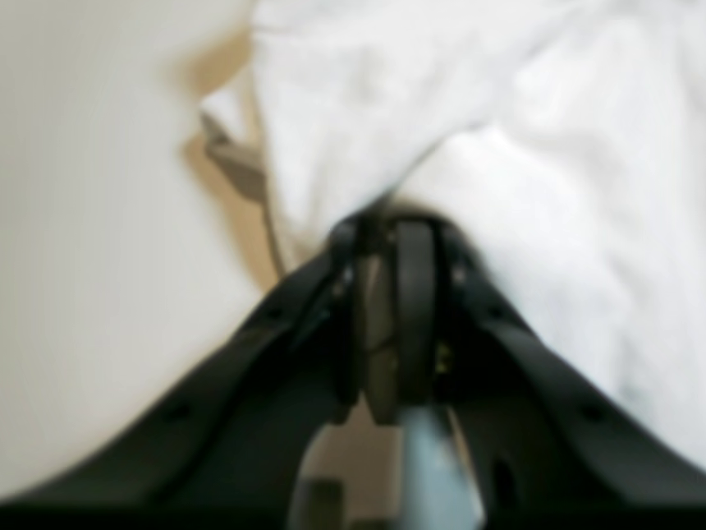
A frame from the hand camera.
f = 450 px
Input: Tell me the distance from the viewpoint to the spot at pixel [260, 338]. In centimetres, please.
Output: 7.9
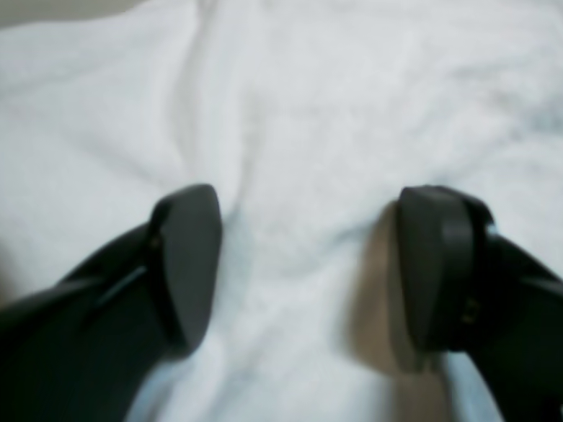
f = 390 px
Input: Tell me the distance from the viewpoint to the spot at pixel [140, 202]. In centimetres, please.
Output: 11.4
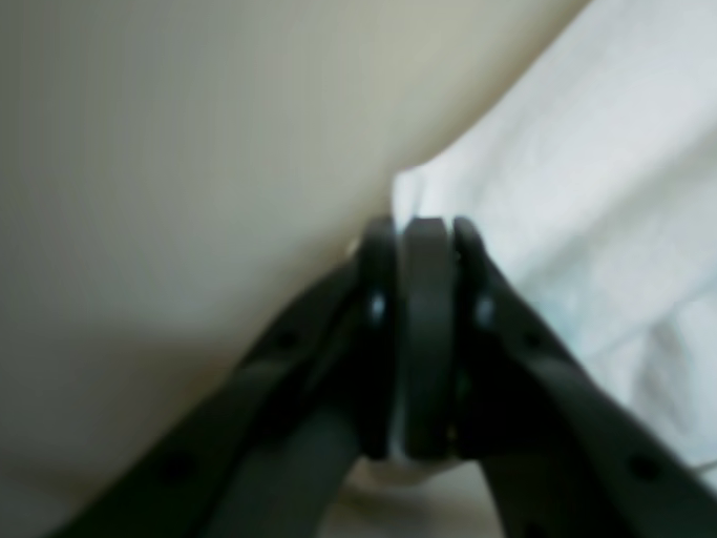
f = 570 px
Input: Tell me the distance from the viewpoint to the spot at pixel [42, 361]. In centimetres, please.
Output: 32.8
